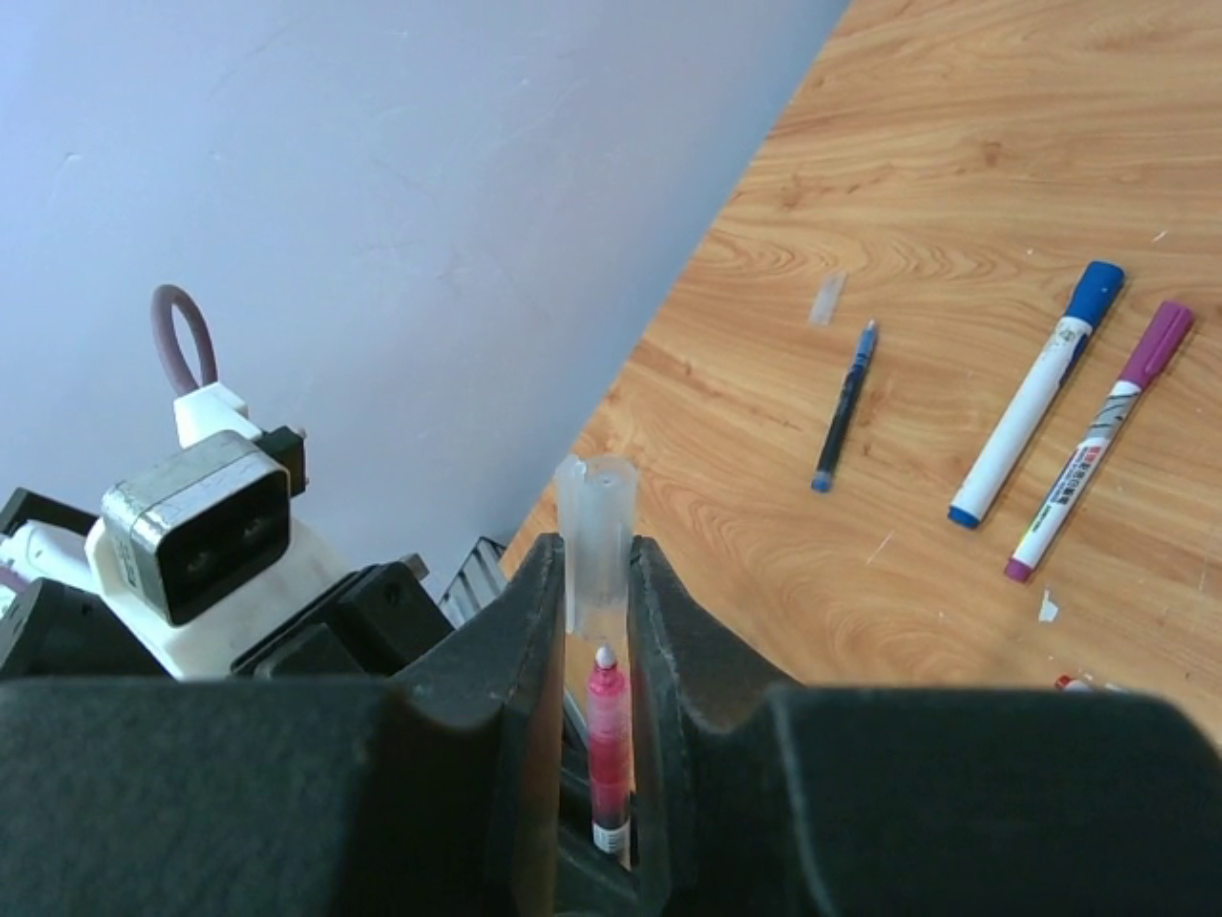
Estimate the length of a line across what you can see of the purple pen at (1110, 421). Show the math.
Actual size ~ 13.8 cm
Edges: (1013, 577), (1182, 306)
Size in the image = sqrt((1182 - 1013)**2 + (577 - 306)**2) = 319 px
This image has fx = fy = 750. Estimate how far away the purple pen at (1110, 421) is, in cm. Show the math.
Depth = focal length * actual size / size in the image = 750 * 13.8 / 319 = 32.4 cm
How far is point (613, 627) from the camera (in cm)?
15.0
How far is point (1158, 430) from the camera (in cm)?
31.3
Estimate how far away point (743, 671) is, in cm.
8.2
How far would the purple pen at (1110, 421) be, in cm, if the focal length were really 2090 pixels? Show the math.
Depth = focal length * actual size / size in the image = 2090 * 13.8 / 319 = 90.4 cm
